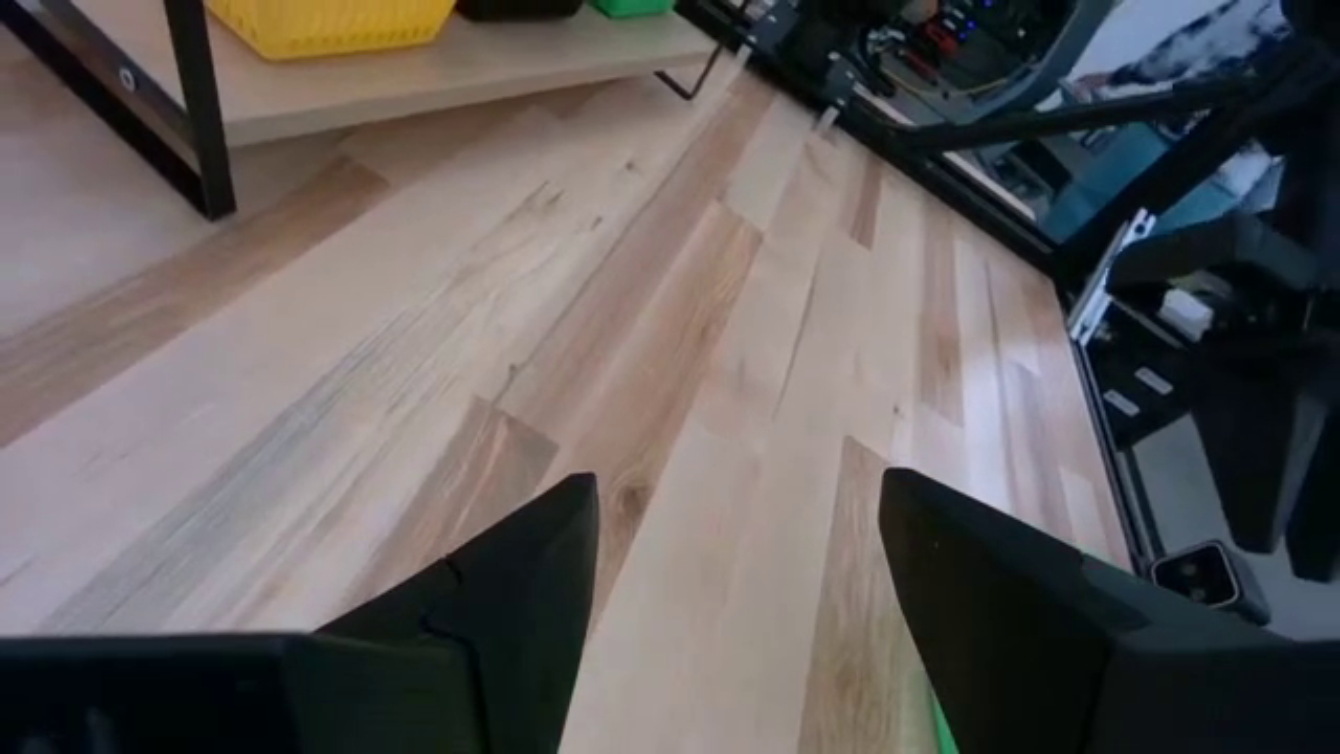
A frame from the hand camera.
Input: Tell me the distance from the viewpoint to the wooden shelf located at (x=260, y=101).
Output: 251 mm
